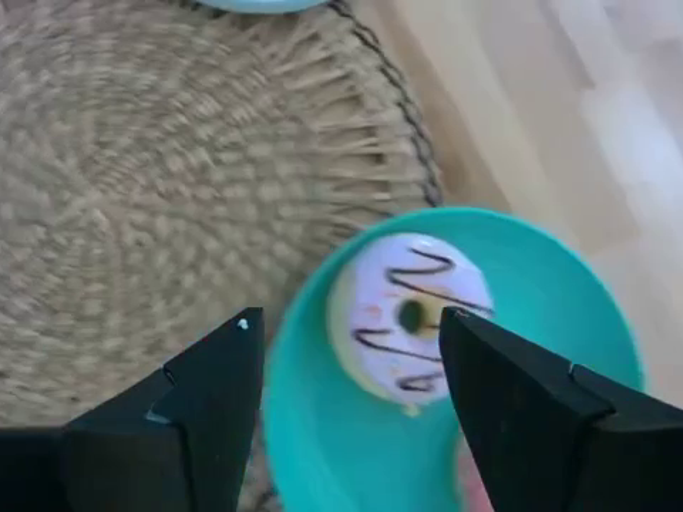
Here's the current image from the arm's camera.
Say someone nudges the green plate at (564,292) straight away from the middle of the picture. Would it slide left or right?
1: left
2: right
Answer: 2
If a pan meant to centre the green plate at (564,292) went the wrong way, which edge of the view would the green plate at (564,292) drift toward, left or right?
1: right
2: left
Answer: 1
